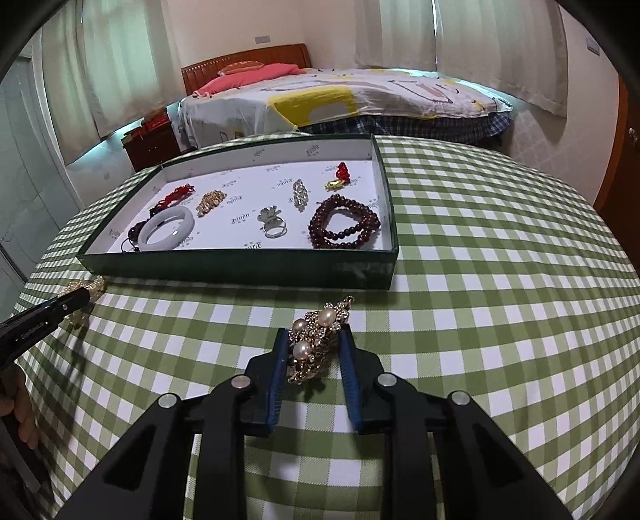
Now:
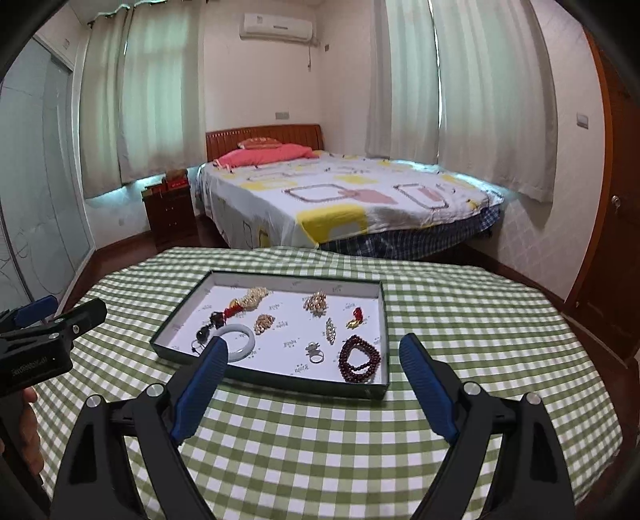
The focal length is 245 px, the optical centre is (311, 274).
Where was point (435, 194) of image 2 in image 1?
[436, 91]
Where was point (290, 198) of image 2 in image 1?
[265, 92]
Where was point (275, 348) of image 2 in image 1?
[219, 227]
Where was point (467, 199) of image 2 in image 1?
[472, 99]
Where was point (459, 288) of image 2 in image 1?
[480, 159]
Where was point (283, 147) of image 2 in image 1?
[266, 67]
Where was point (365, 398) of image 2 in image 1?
[354, 288]
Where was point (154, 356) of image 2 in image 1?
[88, 275]
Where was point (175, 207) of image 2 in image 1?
[158, 145]
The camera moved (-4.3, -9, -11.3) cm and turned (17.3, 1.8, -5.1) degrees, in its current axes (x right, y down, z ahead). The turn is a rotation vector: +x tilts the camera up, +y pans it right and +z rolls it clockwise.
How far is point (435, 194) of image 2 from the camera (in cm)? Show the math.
Match in image 1: (436, 91)
Lens distortion: too large to triangulate
Depth by eye: about 102.0 cm
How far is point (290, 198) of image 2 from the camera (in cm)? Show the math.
Match in image 1: (265, 92)
Lens distortion: too large to triangulate
Depth by eye: about 76.5 cm
